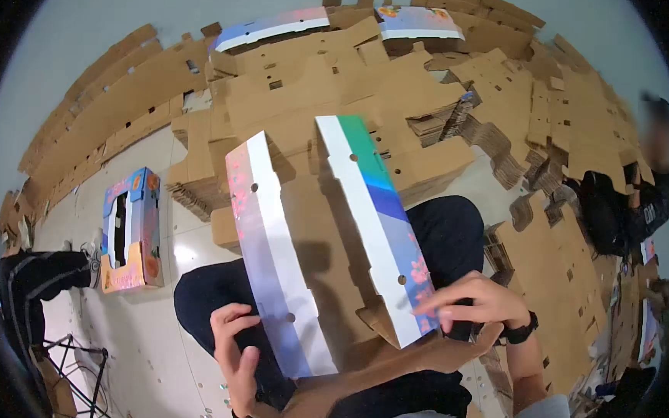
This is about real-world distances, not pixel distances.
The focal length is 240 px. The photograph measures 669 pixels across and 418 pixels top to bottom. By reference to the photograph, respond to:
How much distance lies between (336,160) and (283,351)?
296 mm

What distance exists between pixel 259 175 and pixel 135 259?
0.525m

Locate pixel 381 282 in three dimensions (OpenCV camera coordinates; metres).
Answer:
(0.062, 0.097, 0.297)

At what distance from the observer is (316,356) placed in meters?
0.271

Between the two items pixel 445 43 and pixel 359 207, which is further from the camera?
pixel 445 43

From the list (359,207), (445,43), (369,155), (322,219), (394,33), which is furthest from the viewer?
(445,43)

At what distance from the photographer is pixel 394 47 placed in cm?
76.7

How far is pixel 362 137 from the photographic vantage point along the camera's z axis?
1.277 ft

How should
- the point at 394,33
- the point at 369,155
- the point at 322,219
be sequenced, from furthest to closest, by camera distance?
1. the point at 394,33
2. the point at 322,219
3. the point at 369,155

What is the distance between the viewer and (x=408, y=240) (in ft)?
1.109

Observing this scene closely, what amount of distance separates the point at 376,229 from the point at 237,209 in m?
0.216

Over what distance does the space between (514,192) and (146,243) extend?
4.235ft

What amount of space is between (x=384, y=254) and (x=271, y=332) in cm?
19.9

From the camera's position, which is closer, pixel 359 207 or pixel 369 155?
pixel 359 207

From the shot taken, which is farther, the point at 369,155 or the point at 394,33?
the point at 394,33

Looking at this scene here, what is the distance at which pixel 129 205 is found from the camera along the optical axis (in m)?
0.556

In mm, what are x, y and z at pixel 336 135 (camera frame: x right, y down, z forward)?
(3, -121, 375)

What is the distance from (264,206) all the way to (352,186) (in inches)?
5.20

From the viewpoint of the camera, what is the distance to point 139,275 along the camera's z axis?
18.74 inches

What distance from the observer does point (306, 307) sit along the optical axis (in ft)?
0.944

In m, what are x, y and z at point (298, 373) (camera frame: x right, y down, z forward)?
(-0.053, 0.236, 0.276)

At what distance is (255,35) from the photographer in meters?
0.628

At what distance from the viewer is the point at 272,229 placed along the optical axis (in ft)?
1.063
